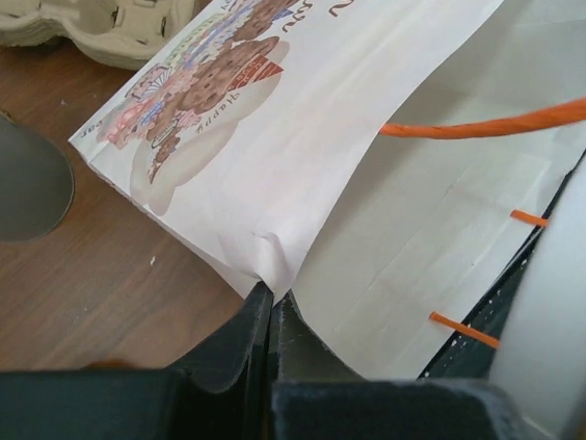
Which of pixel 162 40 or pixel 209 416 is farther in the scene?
pixel 162 40

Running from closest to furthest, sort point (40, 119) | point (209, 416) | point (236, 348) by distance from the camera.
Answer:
point (209, 416) < point (236, 348) < point (40, 119)

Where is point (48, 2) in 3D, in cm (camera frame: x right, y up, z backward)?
(-20.2, 17.9, -33.4)

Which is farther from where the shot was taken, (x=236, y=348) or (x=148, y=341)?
(x=148, y=341)

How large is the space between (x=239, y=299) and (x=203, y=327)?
0.139 feet

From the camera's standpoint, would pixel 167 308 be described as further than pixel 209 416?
Yes

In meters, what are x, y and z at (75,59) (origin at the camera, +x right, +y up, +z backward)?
(-0.211, 0.155, -0.391)

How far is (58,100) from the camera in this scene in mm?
385

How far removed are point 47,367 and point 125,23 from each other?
32.0cm

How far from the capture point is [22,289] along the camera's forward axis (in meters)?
0.365

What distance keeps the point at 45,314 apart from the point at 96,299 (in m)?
0.046

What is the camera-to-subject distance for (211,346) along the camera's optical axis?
0.087 m

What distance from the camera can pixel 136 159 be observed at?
0.211 meters

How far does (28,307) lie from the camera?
1.194 feet

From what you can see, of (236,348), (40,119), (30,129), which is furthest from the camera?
(40,119)

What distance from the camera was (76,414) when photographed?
0.032m

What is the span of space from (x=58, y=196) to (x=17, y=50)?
0.156 m

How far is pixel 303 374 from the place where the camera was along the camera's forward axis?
0.236 ft

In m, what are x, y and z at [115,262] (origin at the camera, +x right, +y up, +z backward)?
(-0.165, -0.040, -0.376)

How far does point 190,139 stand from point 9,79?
31.6 cm

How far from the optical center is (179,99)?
0.703 feet

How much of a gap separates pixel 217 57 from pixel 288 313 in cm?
15.8

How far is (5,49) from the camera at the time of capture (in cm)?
38.5
